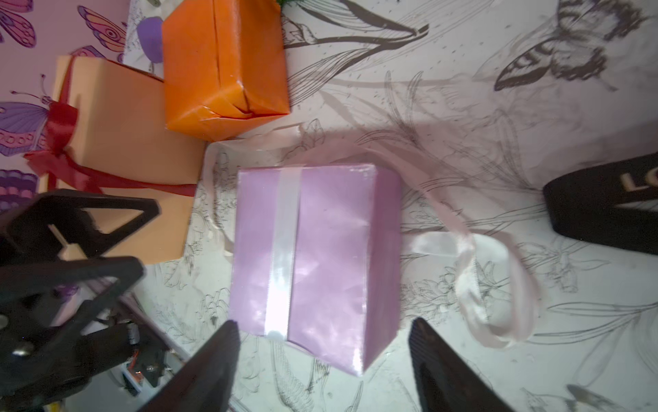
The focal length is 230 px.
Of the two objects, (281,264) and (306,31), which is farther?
(306,31)

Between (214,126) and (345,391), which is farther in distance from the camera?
(214,126)

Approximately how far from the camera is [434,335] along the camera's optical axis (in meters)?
0.081

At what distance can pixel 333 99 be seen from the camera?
0.256 m

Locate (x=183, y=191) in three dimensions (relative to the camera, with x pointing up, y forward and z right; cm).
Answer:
(1.4, 35.2, -21.2)

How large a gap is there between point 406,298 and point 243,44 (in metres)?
0.273

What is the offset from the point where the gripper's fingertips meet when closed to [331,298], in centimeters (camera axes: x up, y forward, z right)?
(-1.2, 6.5, 0.6)

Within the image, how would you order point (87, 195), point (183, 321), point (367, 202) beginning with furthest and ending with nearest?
1. point (183, 321)
2. point (87, 195)
3. point (367, 202)

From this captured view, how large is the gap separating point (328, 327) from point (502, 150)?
0.182 metres

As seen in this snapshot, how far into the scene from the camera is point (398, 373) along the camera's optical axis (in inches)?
8.31

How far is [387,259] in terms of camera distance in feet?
0.582

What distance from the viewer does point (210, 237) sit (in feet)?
1.140

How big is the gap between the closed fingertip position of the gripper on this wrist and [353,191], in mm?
86

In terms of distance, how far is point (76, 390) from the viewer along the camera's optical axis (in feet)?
1.149

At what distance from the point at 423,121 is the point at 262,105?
16.5cm

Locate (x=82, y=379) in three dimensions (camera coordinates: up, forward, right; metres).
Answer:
(-0.253, 0.353, -0.368)

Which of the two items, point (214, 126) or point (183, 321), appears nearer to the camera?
point (214, 126)

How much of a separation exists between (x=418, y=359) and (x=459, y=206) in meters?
0.141

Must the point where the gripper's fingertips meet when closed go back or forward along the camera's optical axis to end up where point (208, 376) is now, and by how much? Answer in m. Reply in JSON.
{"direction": "back", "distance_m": 0.023}

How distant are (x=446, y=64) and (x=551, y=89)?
0.077 metres

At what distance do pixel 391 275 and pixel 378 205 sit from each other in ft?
0.208

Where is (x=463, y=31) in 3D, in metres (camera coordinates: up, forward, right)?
(0.136, 0.198, 0.121)

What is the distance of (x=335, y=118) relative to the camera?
0.835 ft

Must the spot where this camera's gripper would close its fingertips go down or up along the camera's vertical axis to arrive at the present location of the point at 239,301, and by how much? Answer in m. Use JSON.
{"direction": "down", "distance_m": 0.031}

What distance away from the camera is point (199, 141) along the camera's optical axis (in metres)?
0.352

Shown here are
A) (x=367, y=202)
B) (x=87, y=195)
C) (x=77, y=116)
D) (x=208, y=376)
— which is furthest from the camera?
(x=77, y=116)

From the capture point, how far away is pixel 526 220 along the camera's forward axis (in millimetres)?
172
